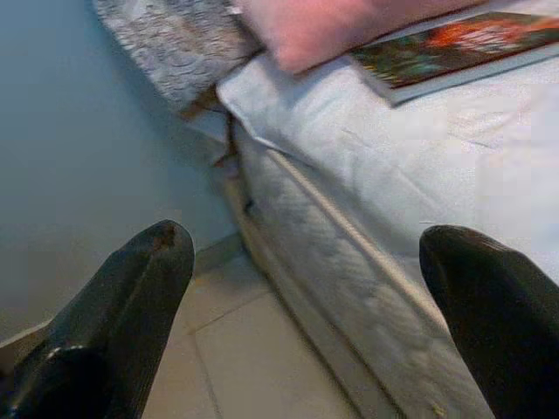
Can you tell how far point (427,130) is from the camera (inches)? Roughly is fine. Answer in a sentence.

Relative to the camera, point (427,130) sits at a depth of 13 inches.

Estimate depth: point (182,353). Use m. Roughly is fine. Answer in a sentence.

In camera coordinates, point (182,353) has a depth of 0.87 meters.

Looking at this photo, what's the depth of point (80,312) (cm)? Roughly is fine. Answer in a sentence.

Along the camera's viewing axis, point (80,312) is 6 centimeters out.

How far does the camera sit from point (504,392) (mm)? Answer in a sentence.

Point (504,392) is at a depth of 70 millimeters.

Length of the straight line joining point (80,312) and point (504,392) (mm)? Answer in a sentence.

The real-world distance between point (80,312) and point (504,392) is approximately 82 millimeters.

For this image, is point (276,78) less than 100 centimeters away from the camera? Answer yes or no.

yes

